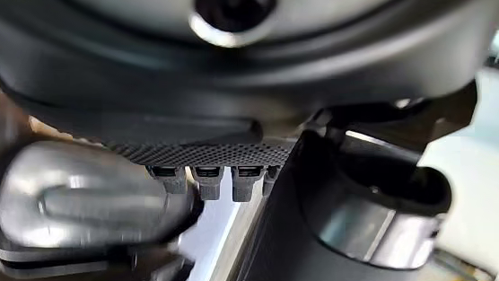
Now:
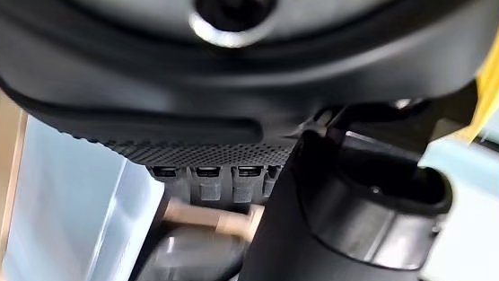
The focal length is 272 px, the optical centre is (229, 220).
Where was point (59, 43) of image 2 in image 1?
on the gripper
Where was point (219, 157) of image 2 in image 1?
on the gripper
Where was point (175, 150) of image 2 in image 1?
on the gripper
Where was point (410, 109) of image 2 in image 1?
on the gripper
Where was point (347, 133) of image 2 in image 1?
on the gripper
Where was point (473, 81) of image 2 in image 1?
on the gripper
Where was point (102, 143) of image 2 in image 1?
on the gripper
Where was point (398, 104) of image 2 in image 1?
on the gripper
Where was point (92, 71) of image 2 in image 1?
on the gripper
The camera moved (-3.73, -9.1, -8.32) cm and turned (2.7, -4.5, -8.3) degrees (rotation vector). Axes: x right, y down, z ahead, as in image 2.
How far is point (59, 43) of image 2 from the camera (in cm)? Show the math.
Match in image 1: it moves with the camera, so can't triangulate
Depth: about 4.1 cm
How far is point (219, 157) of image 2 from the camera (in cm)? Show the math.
Match in image 1: it moves with the camera, so can't triangulate
Depth: about 8.3 cm
